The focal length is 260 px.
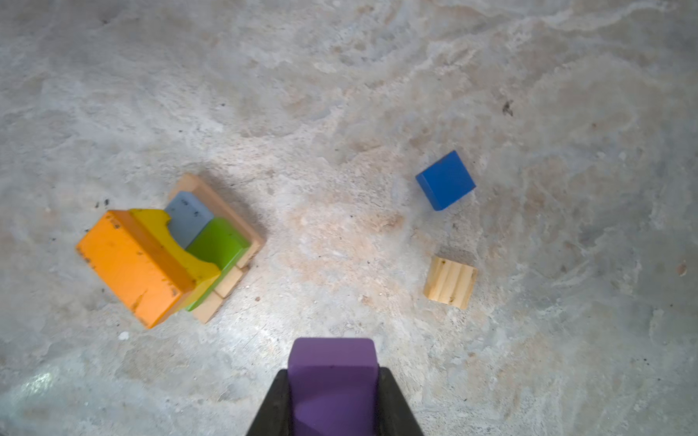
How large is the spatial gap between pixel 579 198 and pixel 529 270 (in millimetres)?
63

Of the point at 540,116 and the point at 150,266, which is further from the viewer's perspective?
the point at 540,116

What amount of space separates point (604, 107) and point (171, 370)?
39.1 centimetres

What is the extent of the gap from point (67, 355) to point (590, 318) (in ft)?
1.413

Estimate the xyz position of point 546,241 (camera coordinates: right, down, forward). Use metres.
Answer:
(0.152, 0.018, 0.212)

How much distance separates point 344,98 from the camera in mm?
208

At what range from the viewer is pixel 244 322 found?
0.676 ft

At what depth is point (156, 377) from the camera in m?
0.204

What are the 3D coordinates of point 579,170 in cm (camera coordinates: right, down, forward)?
(17.4, -3.3, 21.2)

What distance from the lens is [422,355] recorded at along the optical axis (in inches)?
8.23

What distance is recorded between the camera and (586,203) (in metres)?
0.212

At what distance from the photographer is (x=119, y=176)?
0.670 ft

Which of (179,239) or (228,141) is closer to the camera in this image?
(179,239)

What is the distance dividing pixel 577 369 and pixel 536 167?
0.152m

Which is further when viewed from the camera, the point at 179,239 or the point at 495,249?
the point at 495,249

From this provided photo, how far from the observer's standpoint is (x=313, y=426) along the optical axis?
0.083 meters

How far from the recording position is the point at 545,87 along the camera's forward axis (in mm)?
212
